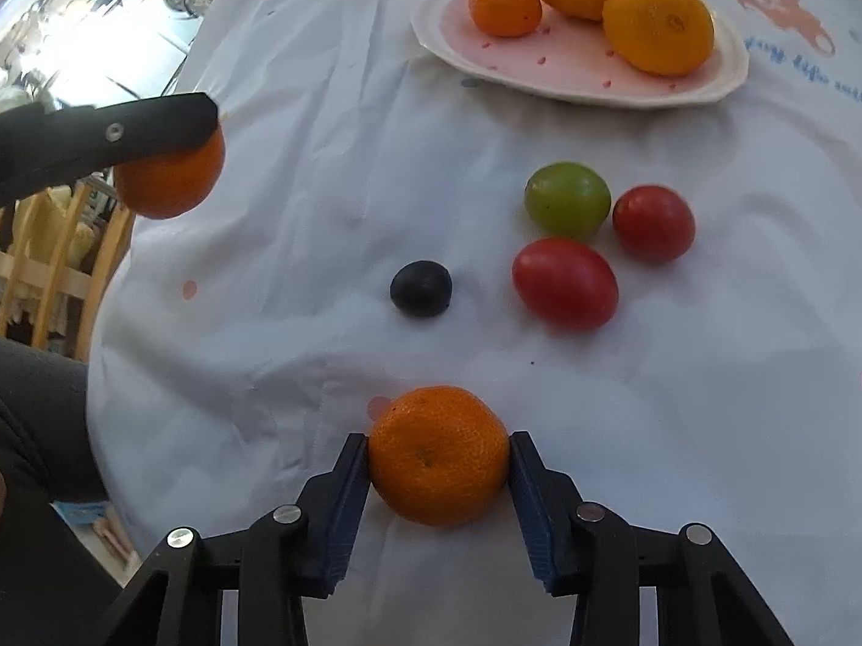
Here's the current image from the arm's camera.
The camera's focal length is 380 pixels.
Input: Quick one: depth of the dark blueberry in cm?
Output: 14.1cm
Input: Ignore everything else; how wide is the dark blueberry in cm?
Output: 2.5cm
